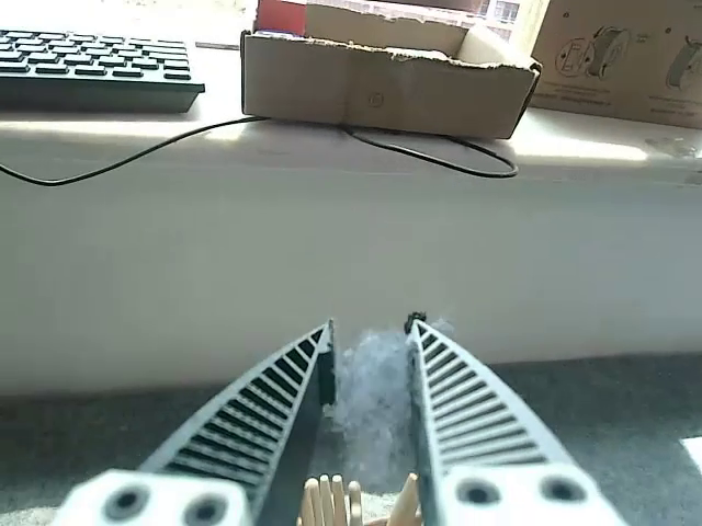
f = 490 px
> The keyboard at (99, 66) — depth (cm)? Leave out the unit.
30.5
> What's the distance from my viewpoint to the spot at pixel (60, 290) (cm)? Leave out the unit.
38.6
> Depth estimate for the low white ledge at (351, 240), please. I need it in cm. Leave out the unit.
40.6
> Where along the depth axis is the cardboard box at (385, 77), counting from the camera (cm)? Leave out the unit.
31.1
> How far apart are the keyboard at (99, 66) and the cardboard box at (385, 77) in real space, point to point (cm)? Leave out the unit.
17.7
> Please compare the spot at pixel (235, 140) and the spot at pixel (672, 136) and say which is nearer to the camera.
spot at pixel (235, 140)
